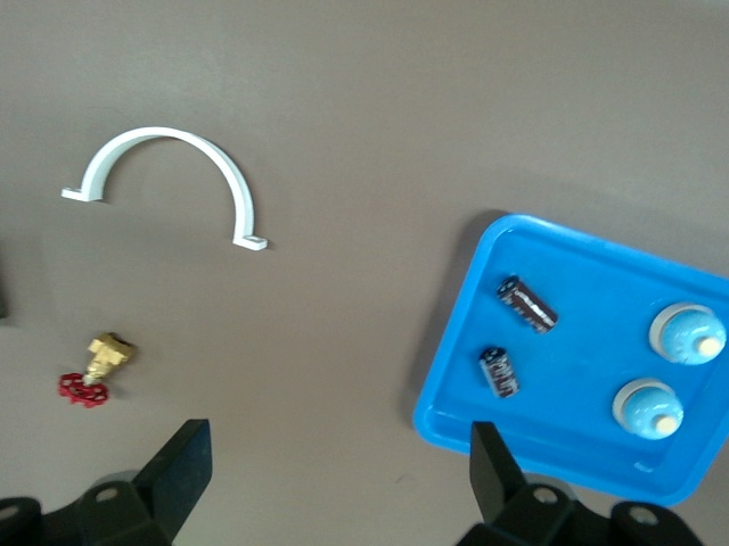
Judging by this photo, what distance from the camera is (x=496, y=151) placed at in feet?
1.411

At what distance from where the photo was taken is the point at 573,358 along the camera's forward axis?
0.482m

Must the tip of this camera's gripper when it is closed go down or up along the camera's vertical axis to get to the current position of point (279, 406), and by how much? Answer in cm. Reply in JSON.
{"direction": "down", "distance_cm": 8.6}

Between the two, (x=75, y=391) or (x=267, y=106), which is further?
(x=75, y=391)

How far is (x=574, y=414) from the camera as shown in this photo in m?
0.499

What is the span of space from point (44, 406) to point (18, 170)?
0.886 feet

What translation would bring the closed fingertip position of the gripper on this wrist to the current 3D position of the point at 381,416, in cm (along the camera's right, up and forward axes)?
(2.5, -9.8, 34.3)

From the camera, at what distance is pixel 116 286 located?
0.472 metres

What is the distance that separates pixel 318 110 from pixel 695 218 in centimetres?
39.4

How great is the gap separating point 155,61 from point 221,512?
51.4cm

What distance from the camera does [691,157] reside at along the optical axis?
0.429m

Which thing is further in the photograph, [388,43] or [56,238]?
[56,238]

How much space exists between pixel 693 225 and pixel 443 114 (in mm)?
280

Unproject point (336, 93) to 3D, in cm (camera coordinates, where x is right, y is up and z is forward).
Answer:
(-3.0, 17.5, 41.8)

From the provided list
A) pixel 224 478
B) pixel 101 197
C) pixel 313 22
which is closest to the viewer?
pixel 313 22

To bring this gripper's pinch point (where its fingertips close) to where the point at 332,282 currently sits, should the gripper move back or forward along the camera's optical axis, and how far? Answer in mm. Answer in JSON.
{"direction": "forward", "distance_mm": 302}

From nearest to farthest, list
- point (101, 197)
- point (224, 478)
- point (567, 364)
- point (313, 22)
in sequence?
point (313, 22) → point (101, 197) → point (567, 364) → point (224, 478)

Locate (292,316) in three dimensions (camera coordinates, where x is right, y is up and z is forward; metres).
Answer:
(-0.082, -0.042, 0.477)

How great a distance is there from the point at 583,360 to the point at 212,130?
1.499 ft

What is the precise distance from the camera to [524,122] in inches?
16.63

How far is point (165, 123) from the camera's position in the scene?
0.427 m

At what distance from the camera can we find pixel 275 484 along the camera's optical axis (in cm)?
53.3

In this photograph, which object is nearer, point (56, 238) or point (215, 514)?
point (56, 238)

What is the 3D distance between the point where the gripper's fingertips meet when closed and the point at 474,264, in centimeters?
29.5

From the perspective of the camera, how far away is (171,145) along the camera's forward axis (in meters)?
0.432

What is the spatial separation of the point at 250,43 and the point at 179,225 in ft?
0.625

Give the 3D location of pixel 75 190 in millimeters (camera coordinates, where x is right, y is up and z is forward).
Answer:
(-285, 85, 427)
